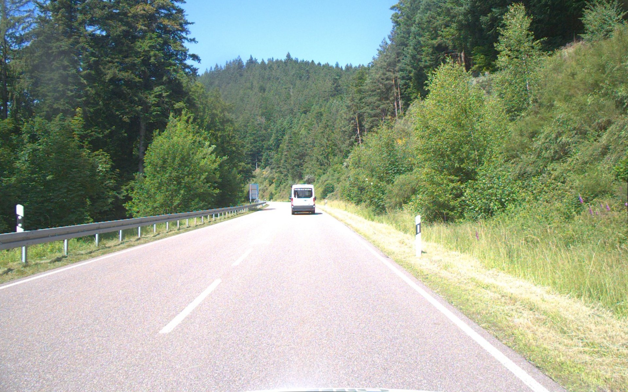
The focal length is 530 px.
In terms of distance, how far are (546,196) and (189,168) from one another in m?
31.3

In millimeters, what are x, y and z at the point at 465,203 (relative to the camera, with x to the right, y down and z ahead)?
(5335, 352, 19218)

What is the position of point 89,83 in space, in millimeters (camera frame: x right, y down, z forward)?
(-18920, -8624, 43464)

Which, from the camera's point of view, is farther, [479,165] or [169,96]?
[169,96]

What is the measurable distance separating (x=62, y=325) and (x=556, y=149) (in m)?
15.9

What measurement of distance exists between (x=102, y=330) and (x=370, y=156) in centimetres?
3322

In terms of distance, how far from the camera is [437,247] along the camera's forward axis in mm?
15490

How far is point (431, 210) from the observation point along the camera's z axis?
2225 cm

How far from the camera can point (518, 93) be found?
21.3 metres

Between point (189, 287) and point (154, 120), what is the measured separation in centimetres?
4211

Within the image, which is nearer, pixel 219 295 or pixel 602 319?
pixel 602 319

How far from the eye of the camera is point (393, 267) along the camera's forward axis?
38.3 feet

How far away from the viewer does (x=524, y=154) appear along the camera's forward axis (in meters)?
17.9

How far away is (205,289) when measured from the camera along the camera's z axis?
29.1ft

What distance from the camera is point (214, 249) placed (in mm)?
15565

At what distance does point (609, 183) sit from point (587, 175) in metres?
0.56

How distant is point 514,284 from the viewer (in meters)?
9.40

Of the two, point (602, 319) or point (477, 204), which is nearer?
point (602, 319)

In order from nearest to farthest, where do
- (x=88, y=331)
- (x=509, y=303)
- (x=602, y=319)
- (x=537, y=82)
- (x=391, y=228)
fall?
(x=88, y=331) < (x=602, y=319) < (x=509, y=303) < (x=537, y=82) < (x=391, y=228)

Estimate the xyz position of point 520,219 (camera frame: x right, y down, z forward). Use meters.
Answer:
(6.13, 0.79, 16.10)

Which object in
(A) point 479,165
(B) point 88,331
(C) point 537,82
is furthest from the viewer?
(C) point 537,82

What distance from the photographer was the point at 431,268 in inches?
446

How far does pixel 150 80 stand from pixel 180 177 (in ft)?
45.6
